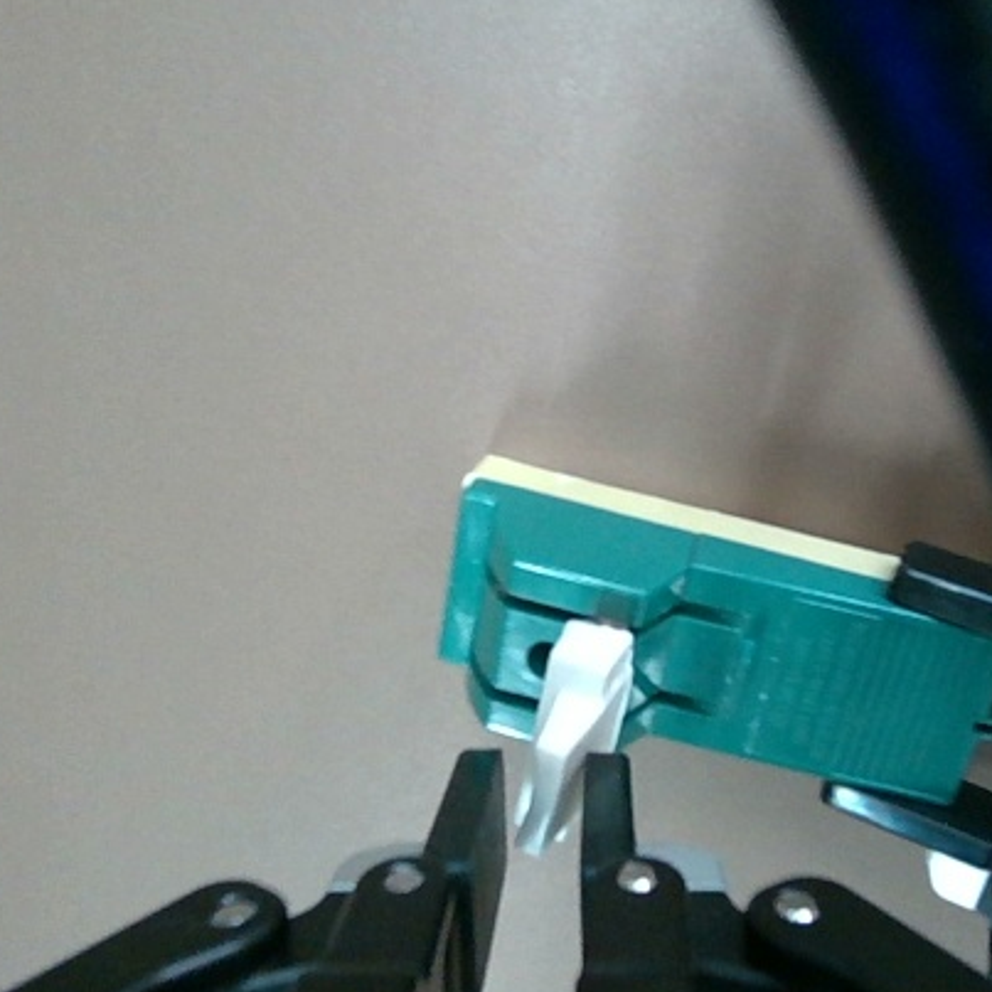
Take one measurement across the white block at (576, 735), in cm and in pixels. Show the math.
Actual span ≈ 3.9 cm
Edge pixels: (554, 840), (600, 624)
Span in the image = √((600 − 554)² + (840 − 624)²) = 221 px
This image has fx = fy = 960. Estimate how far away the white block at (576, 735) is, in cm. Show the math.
Distance from the camera = focal length × actual span ÷ span in the image = 960 × 3.9 ÷ 221 = 16.9 cm
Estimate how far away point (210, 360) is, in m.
0.232
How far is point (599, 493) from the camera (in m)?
0.218
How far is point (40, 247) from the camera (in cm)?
23.0
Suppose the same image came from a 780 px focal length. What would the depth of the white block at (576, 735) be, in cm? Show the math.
Distance from the camera = focal length × actual span ÷ span in the image = 780 × 3.9 ÷ 221 = 13.8 cm
